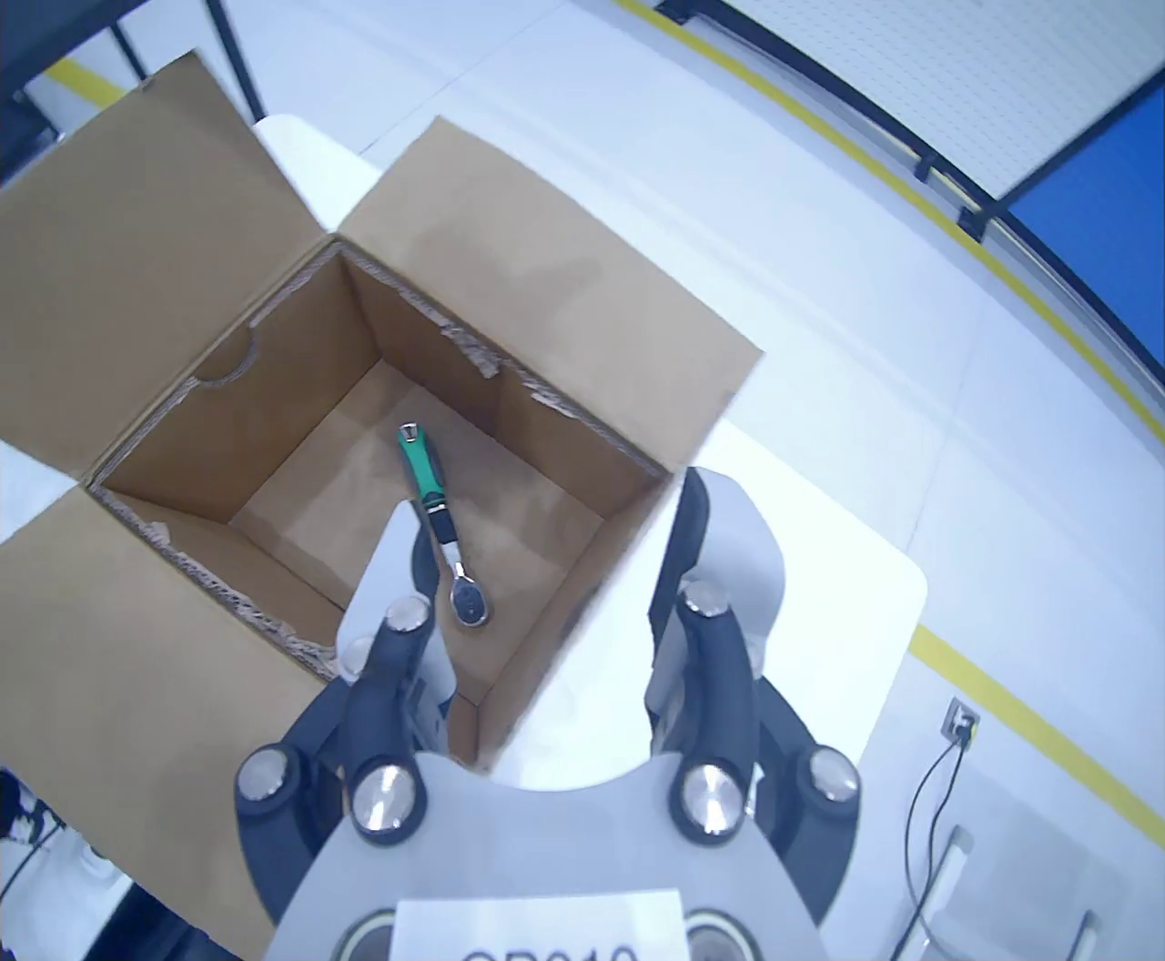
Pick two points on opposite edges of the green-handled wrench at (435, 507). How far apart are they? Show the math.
Real size ≈ 19.8 cm
Endpoints: (407, 423), (477, 626)
Size in pixels = √((477 - 407)² + (626 - 423)²) = 215 px
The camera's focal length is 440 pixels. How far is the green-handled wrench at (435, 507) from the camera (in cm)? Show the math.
Depth = focal length · real size / size in pixels = 440 · 19.8 / 215 = 40.5 cm
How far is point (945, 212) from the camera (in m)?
1.706
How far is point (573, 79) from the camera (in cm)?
150.4
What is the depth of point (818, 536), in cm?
49.7
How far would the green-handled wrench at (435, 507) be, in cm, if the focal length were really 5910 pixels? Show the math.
Depth = focal length · real size / size in pixels = 5910 · 19.8 / 215 = 544.3 cm
